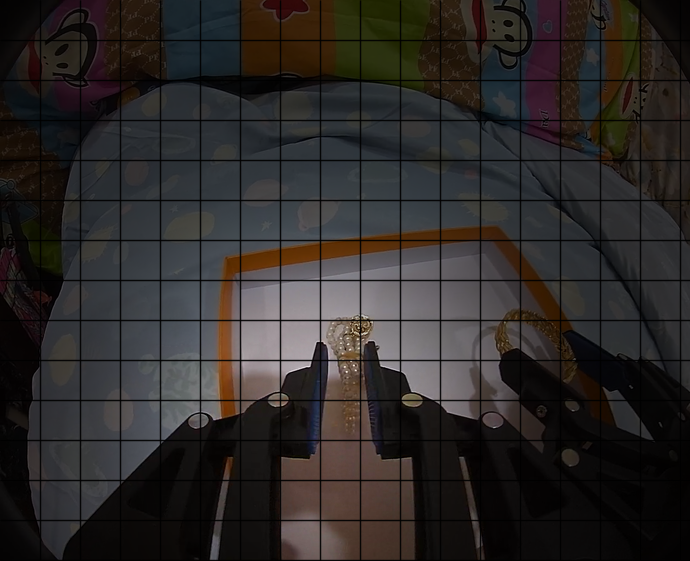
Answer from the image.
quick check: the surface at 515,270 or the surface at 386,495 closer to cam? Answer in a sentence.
Between the surface at 386,495 and the surface at 515,270, the nearer to the camera turns out to be the surface at 386,495.
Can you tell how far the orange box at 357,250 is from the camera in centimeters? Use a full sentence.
The distance between the camera and the orange box at 357,250 comes out to 17.4 cm.
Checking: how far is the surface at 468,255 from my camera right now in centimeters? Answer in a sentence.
Along the camera's viewing axis, the surface at 468,255 is 20.3 cm out.
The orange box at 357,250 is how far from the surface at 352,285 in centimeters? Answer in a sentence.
The direct distance between the surface at 352,285 and the orange box at 357,250 works out to 2.4 cm.
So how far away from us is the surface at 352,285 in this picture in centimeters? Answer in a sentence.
The camera is separated from the surface at 352,285 by 18.0 cm.
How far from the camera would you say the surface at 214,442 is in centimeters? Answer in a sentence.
In camera coordinates, the surface at 214,442 has a depth of 6.0 cm.
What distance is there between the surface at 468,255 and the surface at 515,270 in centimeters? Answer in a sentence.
In the real scene, the surface at 468,255 and the surface at 515,270 are separated by 4.2 cm, point to point.
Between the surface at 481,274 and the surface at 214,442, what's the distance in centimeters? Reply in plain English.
Straight-line distance, the surface at 481,274 to the surface at 214,442: 20.3 cm.
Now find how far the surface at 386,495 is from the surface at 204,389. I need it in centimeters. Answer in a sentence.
The segment joining the surface at 204,389 and the surface at 386,495 has a length of 11.3 cm.
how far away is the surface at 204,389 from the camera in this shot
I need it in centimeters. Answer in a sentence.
The distance between the lens and the surface at 204,389 is 12.7 cm.
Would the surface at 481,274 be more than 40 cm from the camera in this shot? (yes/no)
no
